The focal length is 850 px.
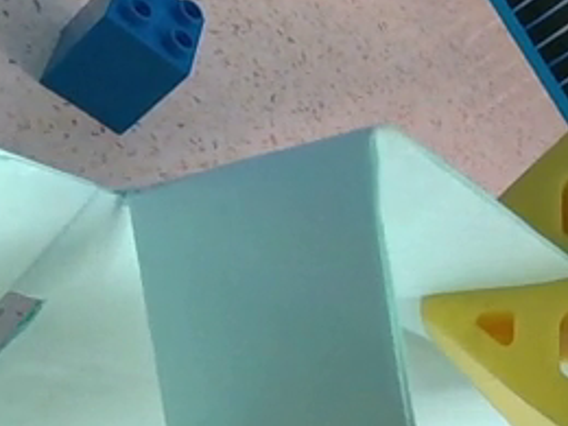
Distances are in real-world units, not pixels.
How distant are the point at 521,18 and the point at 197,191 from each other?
65.6cm

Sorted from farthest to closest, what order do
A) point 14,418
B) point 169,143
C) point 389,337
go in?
point 169,143
point 14,418
point 389,337

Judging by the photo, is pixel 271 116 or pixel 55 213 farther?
pixel 271 116

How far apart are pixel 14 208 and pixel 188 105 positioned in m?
0.24

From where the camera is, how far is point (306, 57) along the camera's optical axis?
0.41 meters

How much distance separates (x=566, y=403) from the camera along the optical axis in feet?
0.35

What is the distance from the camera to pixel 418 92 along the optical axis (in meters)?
0.47

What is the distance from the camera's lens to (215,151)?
32.8 centimetres

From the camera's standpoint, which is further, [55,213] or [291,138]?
[291,138]

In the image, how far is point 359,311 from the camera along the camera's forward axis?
0.08m

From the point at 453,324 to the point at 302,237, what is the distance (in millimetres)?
45

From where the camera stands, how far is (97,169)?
283mm

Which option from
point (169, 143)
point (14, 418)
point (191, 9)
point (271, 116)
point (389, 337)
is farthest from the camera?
point (271, 116)

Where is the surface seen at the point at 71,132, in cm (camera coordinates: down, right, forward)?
(-2.6, -6.8, 28.3)

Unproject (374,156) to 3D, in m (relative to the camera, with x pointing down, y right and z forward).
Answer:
(-0.005, 0.009, 0.080)

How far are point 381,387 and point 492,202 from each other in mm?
28

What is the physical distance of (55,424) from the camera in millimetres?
124

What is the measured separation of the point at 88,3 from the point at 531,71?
428mm

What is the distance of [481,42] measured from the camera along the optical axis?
0.58 metres

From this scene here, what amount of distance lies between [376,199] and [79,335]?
0.05 meters

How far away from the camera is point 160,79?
277 millimetres

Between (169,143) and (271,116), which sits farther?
(271,116)

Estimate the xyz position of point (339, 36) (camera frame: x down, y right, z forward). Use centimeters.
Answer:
(-9.2, 3.0, 44.1)
